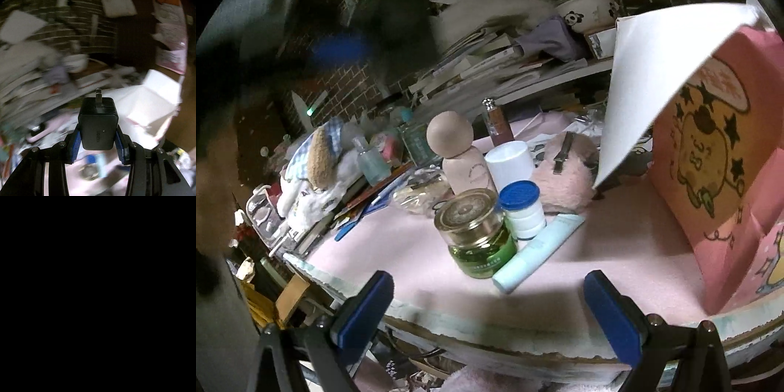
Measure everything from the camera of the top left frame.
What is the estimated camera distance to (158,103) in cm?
27.2

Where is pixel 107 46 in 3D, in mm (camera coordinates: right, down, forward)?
(84, -448, 717)

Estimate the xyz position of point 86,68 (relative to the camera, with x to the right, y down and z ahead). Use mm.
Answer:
(-53, -132, 402)

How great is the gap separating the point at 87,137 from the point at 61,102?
251 mm

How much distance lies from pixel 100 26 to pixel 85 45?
0.210 metres

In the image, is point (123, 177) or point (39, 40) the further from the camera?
point (39, 40)

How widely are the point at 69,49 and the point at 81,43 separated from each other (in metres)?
0.093

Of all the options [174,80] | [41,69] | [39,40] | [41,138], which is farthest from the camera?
[39,40]

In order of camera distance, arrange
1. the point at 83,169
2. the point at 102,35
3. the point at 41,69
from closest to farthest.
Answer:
the point at 83,169, the point at 41,69, the point at 102,35

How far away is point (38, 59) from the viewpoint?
1.079 ft

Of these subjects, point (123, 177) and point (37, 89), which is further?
point (37, 89)

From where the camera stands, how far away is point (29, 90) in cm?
27.8

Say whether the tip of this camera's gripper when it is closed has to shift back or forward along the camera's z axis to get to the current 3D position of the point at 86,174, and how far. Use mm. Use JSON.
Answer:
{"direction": "forward", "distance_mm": 33}

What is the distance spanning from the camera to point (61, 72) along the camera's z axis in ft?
1.133

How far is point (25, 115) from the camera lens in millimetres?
259

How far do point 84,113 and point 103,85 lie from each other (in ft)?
1.041

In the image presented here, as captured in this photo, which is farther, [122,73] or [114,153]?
[122,73]

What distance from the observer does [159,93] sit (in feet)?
0.856

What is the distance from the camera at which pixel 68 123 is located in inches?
13.17

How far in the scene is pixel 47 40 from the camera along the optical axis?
0.434 m

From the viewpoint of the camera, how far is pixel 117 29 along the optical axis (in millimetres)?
616

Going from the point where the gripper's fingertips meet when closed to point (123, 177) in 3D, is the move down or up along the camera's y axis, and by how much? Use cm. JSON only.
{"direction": "down", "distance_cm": 18.2}

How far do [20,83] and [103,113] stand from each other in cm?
32.7

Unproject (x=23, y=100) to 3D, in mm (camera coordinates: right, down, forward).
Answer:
(-279, 6, 262)

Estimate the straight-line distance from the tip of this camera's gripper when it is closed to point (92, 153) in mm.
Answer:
178

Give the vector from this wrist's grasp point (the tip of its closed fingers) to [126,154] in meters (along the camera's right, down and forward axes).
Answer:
(0.027, 0.007, -0.062)

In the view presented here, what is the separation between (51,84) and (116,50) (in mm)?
642
